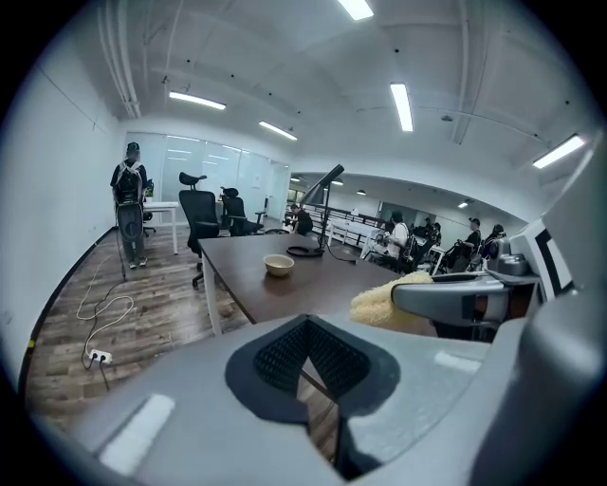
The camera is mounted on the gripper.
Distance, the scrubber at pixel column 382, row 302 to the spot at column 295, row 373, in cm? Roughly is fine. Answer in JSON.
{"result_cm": 11}

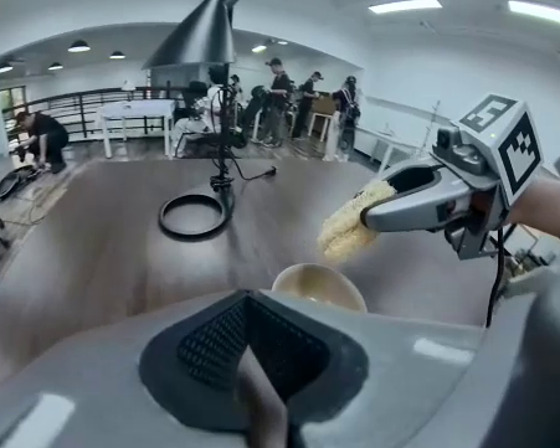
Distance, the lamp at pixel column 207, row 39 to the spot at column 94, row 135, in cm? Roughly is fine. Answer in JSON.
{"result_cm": 404}

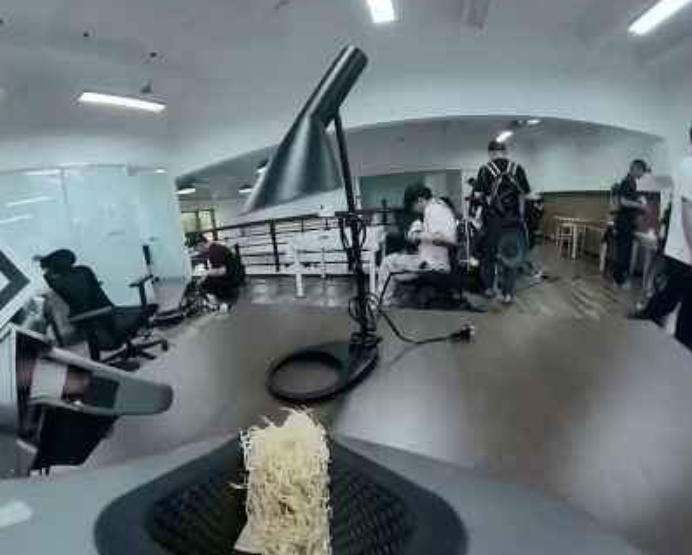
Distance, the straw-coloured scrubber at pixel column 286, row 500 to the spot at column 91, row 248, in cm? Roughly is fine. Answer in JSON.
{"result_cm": 451}

